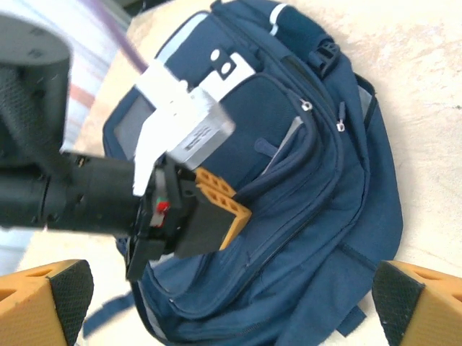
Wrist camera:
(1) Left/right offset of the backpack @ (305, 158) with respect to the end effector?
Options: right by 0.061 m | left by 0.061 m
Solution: right by 0.061 m
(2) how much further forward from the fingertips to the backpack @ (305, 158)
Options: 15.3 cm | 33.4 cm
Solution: 15.3 cm
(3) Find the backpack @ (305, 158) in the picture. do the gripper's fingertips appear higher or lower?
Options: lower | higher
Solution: lower
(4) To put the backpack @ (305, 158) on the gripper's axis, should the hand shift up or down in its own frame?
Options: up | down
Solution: down
